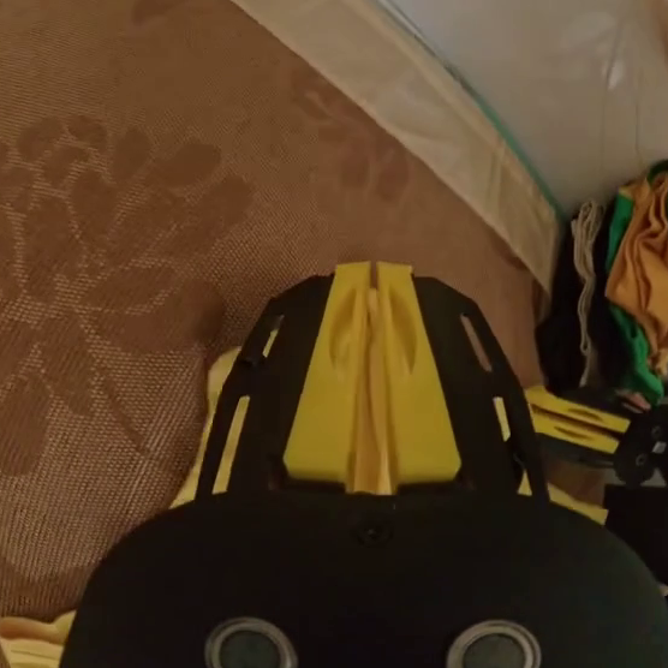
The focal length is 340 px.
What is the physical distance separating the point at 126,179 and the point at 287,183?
0.365 feet

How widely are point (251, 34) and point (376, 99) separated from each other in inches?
5.23

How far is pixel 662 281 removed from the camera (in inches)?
12.36

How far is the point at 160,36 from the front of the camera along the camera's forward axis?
16.9 centimetres

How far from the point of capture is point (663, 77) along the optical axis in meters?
0.21

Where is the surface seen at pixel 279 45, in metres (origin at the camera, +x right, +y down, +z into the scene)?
(-0.056, -0.238, 0.218)

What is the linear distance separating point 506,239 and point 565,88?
0.774 ft

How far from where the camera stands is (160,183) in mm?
185

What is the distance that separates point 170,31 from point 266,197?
0.15 meters

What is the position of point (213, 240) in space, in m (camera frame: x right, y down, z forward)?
(-0.078, -0.056, 0.204)

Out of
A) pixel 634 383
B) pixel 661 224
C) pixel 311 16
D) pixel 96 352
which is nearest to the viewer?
pixel 96 352

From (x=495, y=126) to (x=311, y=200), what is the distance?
13.20 inches

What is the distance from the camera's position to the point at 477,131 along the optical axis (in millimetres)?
354

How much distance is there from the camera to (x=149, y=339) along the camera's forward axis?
18.5 cm

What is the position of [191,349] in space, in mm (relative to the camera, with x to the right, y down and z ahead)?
(-85, 11, 197)

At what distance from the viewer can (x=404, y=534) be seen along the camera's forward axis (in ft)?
0.17

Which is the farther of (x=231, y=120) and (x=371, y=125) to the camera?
(x=371, y=125)

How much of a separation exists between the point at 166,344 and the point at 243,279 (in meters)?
0.06

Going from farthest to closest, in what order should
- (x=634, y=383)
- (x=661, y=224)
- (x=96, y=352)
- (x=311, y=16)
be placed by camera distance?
(x=634, y=383)
(x=661, y=224)
(x=311, y=16)
(x=96, y=352)

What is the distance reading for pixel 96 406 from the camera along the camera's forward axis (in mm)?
169

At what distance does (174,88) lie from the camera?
0.18 metres

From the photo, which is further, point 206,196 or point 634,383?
point 634,383
